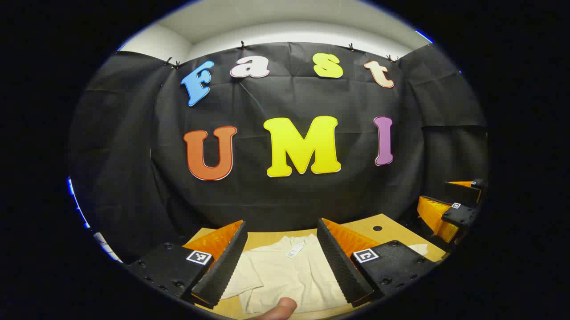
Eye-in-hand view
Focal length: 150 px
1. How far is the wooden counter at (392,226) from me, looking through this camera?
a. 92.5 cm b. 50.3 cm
b
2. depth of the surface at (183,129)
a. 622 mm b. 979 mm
a
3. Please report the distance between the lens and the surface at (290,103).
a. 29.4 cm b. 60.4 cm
b
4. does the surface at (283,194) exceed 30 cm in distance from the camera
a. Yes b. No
a
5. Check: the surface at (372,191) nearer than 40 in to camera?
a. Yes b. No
a
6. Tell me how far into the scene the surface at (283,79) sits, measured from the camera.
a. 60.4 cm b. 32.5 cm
a
